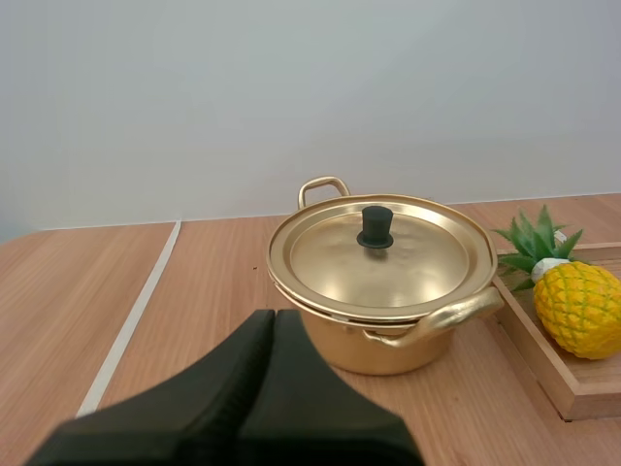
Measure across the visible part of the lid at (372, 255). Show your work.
True size ≈ 16.4 cm
Endpoints: (275, 232), (488, 284)
Apparent size = √((488 − 275)² + (284 − 232)²) = 219 px
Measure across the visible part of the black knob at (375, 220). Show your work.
True size ≈ 3.1 cm
Endpoints: (375, 206), (375, 248)
Apparent size = 248 − 206 = 42 px
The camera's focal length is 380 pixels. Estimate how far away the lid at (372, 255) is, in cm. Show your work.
Depth = focal length × true size / apparent size = 380 × 16.4 / 219 = 28.5 cm
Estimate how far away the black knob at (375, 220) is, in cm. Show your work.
Depth = focal length × true size / apparent size = 380 × 3.1 / 42 = 28.0 cm
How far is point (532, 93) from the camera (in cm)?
43.7
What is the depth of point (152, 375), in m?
0.280
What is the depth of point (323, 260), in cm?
27.7
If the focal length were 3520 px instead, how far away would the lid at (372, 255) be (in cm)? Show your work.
Depth = focal length × true size / apparent size = 3520 × 16.4 / 219 = 263.6 cm
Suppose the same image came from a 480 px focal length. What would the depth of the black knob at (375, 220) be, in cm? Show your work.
Depth = focal length × true size / apparent size = 480 × 3.1 / 42 = 35.4 cm
